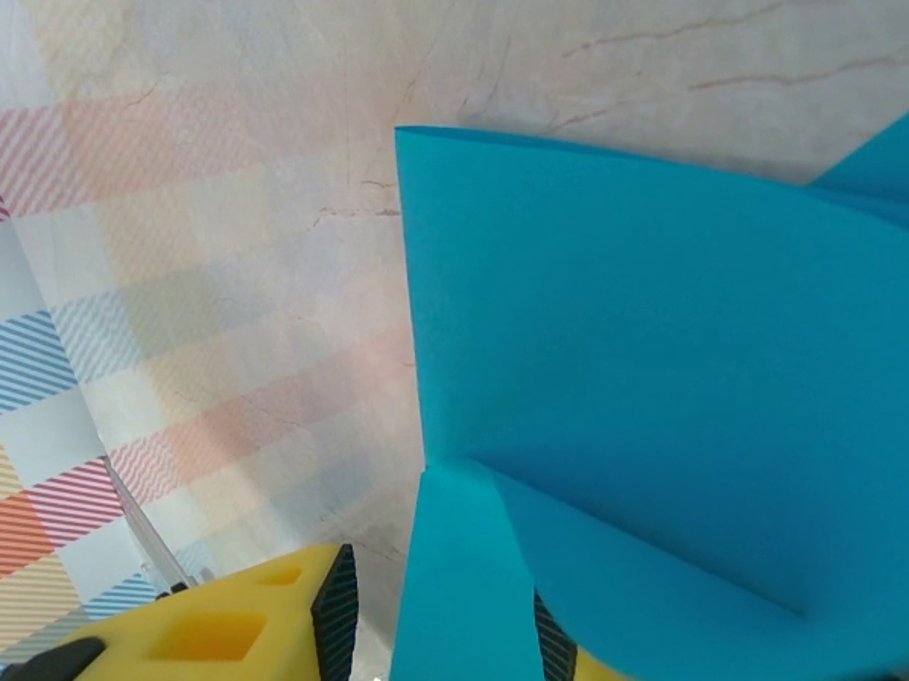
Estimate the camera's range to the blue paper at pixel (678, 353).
6.2 cm
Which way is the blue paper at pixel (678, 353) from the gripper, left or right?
right
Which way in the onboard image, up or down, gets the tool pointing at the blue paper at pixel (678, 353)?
up
